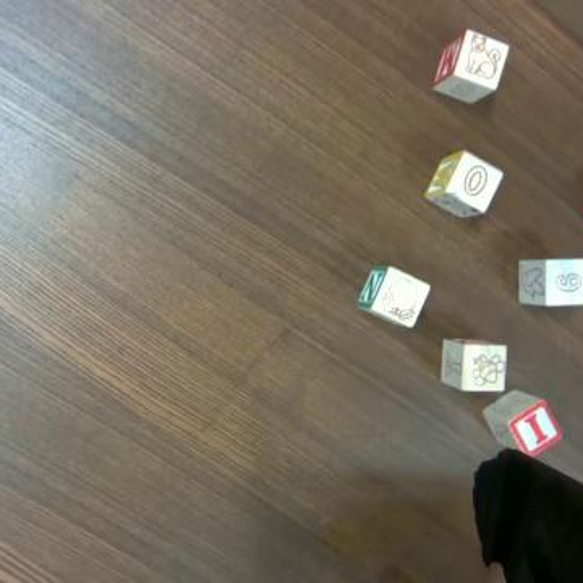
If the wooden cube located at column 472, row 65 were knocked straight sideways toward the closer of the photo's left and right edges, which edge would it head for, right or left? right
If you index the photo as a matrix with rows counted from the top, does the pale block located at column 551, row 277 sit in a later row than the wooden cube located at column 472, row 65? yes
